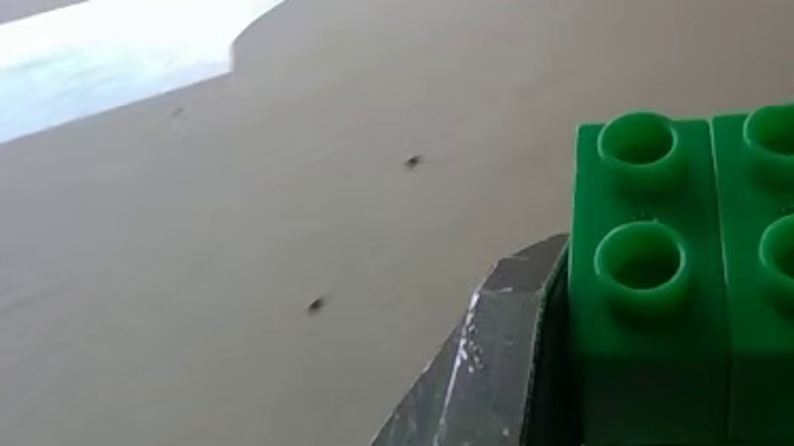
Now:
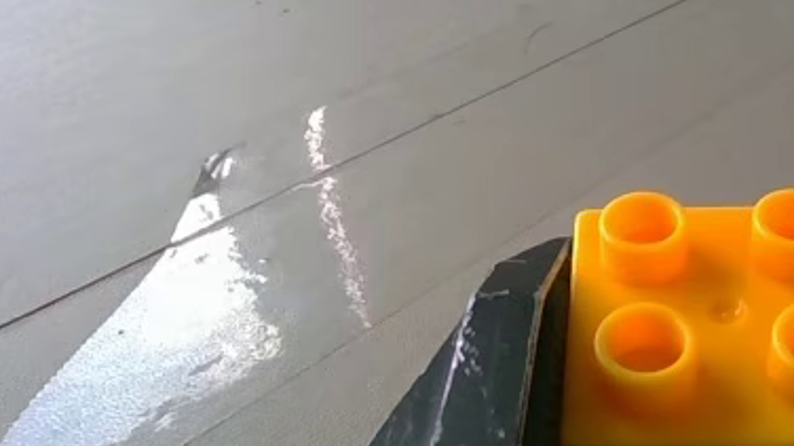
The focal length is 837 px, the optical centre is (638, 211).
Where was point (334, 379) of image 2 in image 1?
out of view
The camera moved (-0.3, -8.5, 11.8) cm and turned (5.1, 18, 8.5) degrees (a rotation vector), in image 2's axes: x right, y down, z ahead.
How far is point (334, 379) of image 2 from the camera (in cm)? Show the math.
Match in image 1: out of view, so can't triangulate
Estimated depth ≈ 12.1 cm
